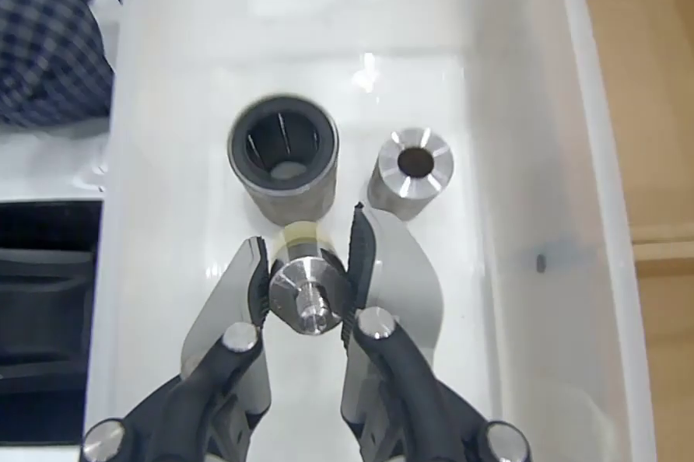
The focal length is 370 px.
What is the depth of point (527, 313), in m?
0.188
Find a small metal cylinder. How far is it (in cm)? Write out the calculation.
Location: (415, 164)
Endpoints: (377, 158), (445, 187)
Size in pixels = sqrt((445 - 377)^2 + (187 - 158)^2) = 74 px
Physical size ≈ 3.7 cm
Depth = focal length * physical size / size in pixels = 370 * 3.7 / 74 = 18.5 cm
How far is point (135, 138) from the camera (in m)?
0.152
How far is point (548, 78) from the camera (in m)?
0.162
